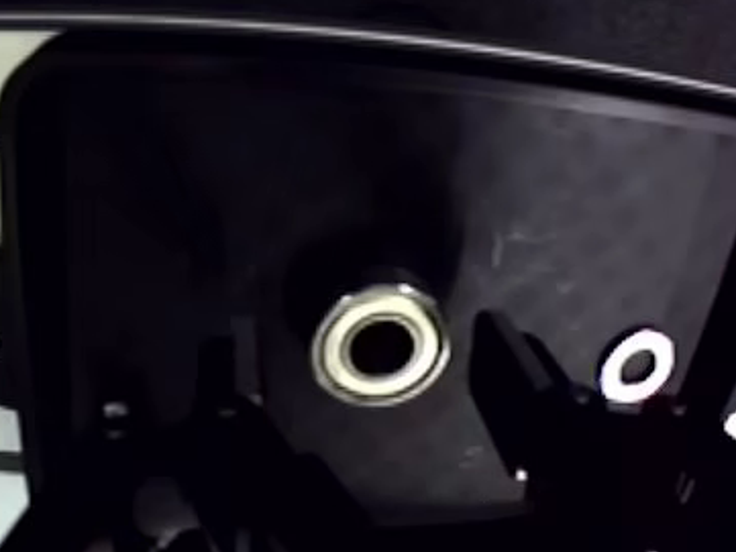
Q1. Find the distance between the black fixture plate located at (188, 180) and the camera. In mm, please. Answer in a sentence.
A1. The depth of the black fixture plate located at (188, 180) is 170 millimetres.

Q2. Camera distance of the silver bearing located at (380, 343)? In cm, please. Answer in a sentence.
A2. The silver bearing located at (380, 343) lies at roughly 18.8 centimetres from the camera.

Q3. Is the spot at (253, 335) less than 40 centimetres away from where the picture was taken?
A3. Yes.

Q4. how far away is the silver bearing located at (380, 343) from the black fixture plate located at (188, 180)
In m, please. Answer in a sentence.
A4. From the black fixture plate located at (188, 180) to the silver bearing located at (380, 343) it is 0.060 metres.

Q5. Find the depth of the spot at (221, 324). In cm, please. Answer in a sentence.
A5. The distance between the lens and the spot at (221, 324) is 18.8 centimetres.

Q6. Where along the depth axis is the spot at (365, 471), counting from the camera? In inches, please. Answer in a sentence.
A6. The spot at (365, 471) lies at roughly 8.6 inches from the camera.

